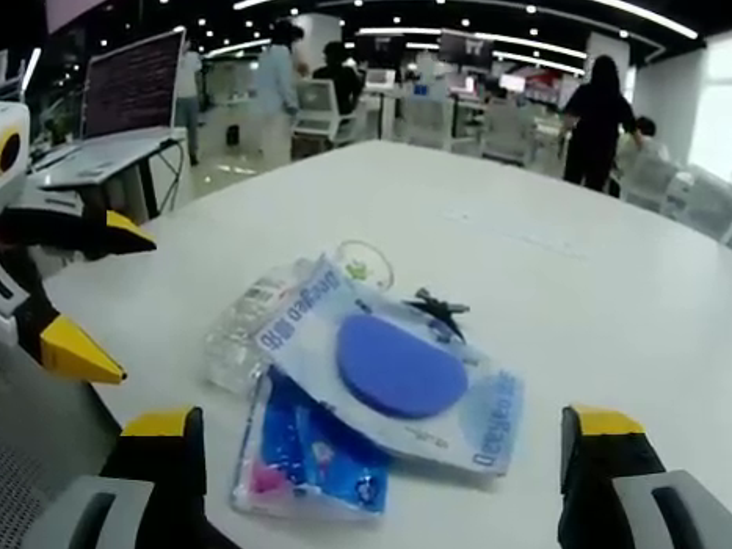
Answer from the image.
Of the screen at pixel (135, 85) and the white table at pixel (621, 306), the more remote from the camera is the screen.
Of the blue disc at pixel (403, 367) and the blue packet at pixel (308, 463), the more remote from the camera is the blue disc.
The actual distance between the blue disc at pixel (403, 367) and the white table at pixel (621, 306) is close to 35.7cm.
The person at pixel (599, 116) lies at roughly 172.1cm from the camera.
